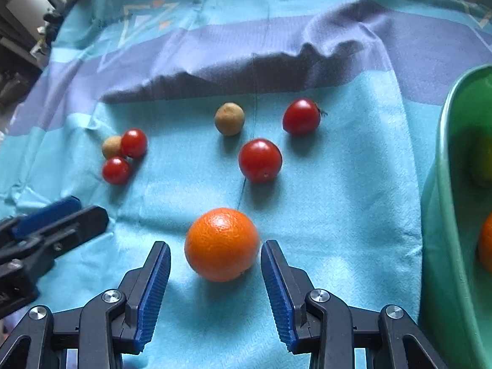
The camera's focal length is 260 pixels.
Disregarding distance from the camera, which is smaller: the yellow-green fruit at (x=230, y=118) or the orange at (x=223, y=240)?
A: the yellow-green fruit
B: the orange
A
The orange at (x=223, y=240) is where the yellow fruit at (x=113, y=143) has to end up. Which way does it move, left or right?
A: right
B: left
A
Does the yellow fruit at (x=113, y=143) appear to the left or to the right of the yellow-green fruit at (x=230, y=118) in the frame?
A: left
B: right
A
